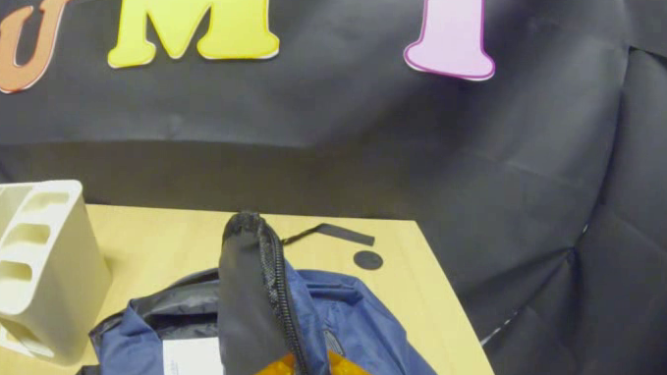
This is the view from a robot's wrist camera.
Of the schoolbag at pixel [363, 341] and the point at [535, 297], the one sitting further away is the point at [535, 297].
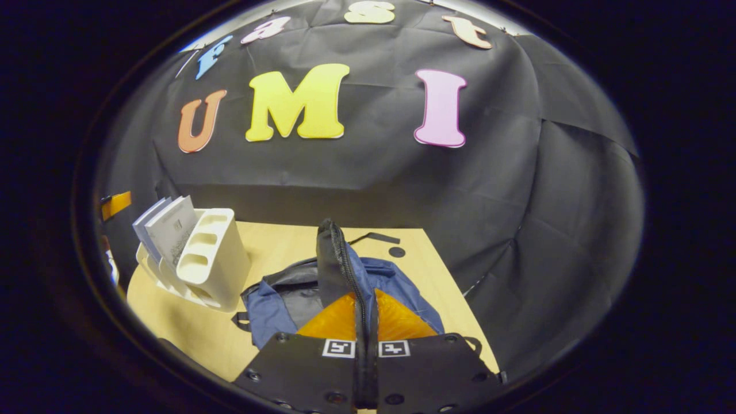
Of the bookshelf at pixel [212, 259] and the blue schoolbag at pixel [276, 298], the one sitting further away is the blue schoolbag.
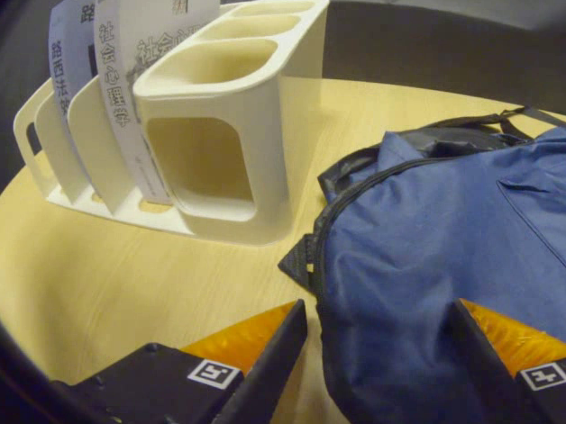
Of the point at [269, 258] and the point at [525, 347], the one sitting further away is the point at [269, 258].
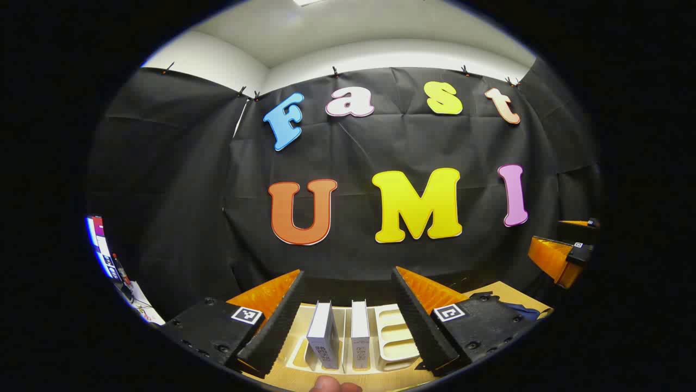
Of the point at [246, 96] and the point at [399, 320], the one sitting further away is the point at [246, 96].
